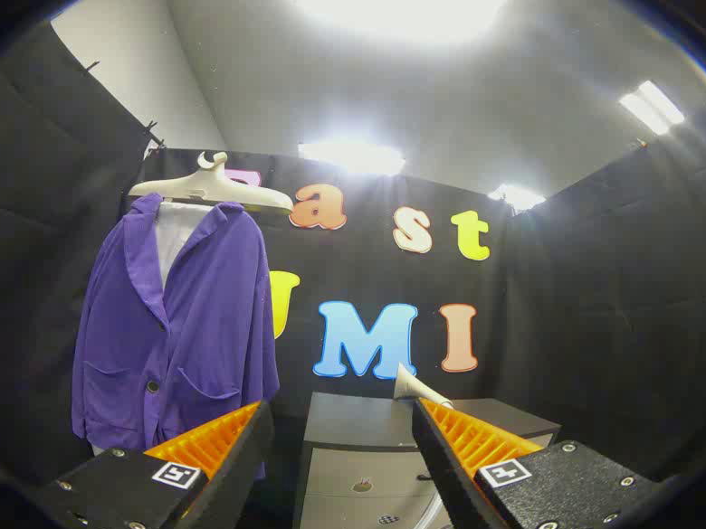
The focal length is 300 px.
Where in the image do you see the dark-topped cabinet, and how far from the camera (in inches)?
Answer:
<351, 434>, 17.1 inches
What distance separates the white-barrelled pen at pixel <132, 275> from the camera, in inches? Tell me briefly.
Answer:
No white-barrelled pen in view, so I can't say.
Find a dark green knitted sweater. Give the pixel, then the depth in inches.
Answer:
I don't see any dark green knitted sweater in this image.
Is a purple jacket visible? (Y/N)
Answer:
Y
